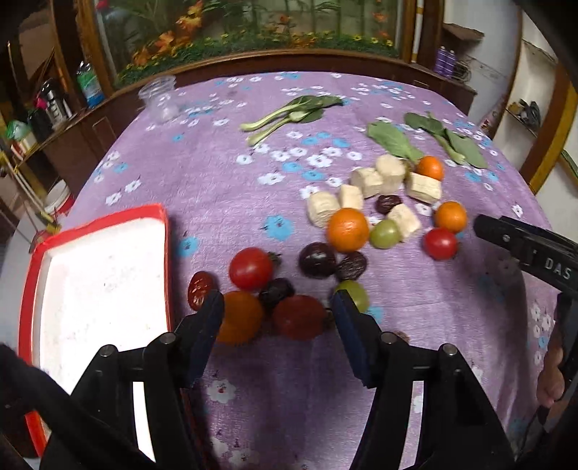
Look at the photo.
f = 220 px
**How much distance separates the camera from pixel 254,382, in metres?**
0.126

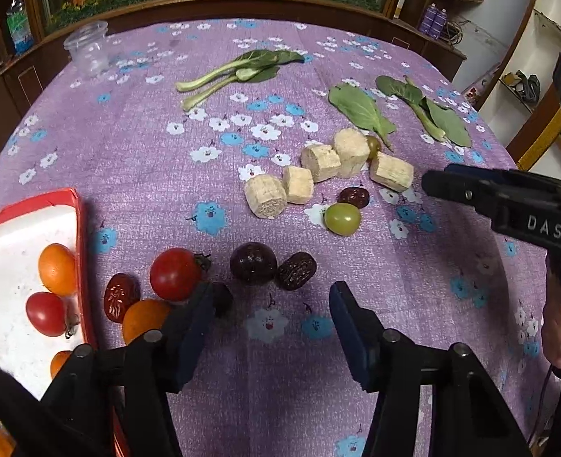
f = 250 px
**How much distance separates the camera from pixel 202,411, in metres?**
0.116

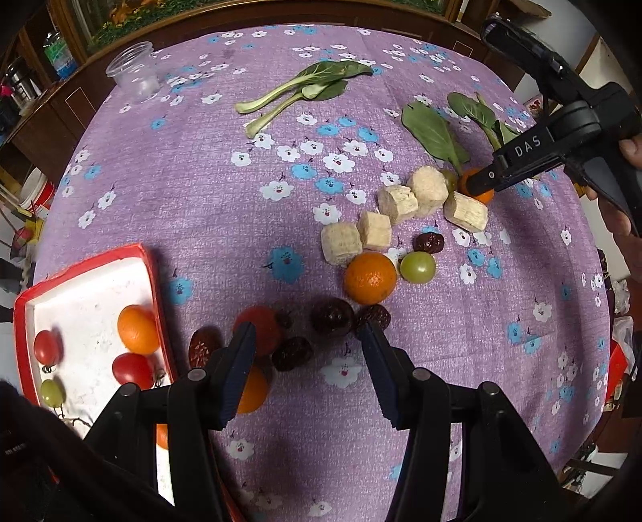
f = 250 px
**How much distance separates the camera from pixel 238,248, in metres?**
0.183

